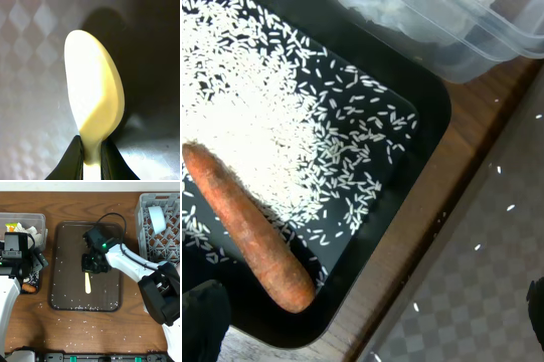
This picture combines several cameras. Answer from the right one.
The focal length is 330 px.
Query: Does the black tray located at 354,267 sit on the left-hand side of the gripper in this picture?
Result: Yes
Query: What is the projected distance from the fingertips to the black tray located at 354,267 along the approach direction, in millimetres? A rough figure will do. Just the number.
Result: 95
Query: How far must you still advance to be level with the sausage located at 249,229, in millimetres? A rough figure will do. Just the number.
Result: 97
Query: Relative to my gripper, is the sausage located at 249,229 on the left or the right?
Result: left
